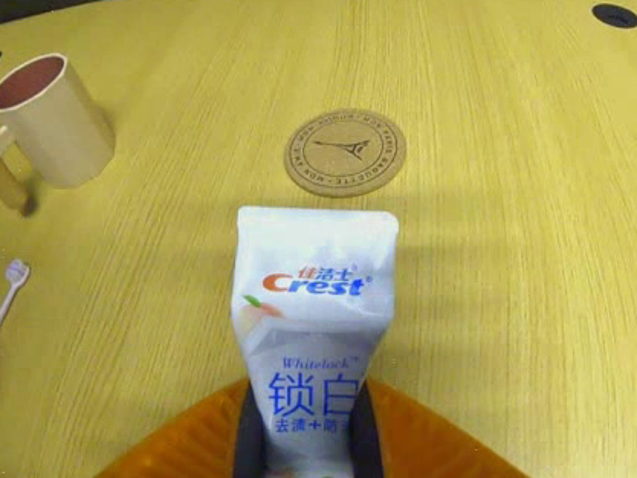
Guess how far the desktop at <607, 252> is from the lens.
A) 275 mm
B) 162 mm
A

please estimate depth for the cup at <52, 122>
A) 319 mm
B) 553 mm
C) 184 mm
A

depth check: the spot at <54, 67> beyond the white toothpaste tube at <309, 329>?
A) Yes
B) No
A

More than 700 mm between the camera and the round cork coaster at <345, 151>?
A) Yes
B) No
B

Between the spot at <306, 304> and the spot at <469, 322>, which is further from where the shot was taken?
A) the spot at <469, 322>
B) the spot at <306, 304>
A

